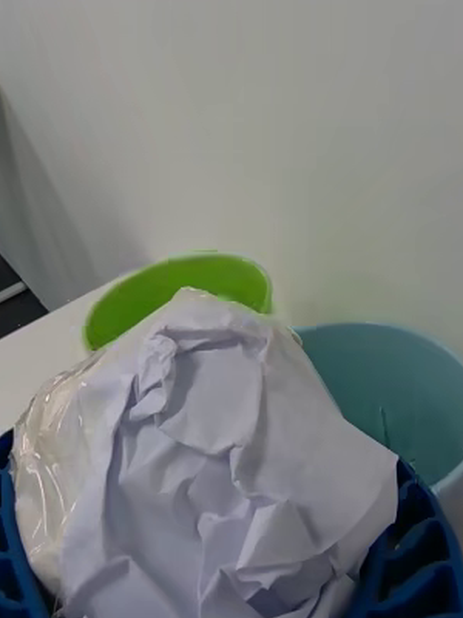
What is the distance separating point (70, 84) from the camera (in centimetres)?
96.9

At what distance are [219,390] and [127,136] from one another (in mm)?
827

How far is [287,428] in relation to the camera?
0.103 m

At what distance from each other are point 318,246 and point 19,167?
4.089ft

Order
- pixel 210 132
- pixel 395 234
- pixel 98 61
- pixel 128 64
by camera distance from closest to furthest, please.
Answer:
1. pixel 395 234
2. pixel 210 132
3. pixel 128 64
4. pixel 98 61

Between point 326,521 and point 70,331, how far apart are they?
88.1 cm

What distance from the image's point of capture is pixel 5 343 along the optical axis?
37.35 inches

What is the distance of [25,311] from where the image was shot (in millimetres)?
2711

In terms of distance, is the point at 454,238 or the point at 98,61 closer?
the point at 454,238

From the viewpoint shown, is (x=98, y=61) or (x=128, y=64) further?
(x=98, y=61)

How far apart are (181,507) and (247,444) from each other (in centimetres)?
1.4

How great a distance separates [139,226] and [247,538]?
95.1 cm

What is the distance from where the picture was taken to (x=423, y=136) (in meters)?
0.430

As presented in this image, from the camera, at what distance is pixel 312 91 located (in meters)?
0.501

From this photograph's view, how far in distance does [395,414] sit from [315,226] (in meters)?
0.210

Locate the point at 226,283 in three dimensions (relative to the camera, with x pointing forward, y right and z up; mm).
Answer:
(579, -6, 25)

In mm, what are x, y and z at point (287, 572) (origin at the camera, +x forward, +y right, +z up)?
(90, 8, -37)

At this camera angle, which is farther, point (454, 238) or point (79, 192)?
point (79, 192)

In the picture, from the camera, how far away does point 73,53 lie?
892 mm

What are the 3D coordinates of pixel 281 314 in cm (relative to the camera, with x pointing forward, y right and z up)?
(74.1, 5.9, -0.5)

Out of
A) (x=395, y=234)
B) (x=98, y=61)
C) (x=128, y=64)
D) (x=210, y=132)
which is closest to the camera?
(x=395, y=234)

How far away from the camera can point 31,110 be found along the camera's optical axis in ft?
4.029

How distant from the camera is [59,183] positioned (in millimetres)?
1329
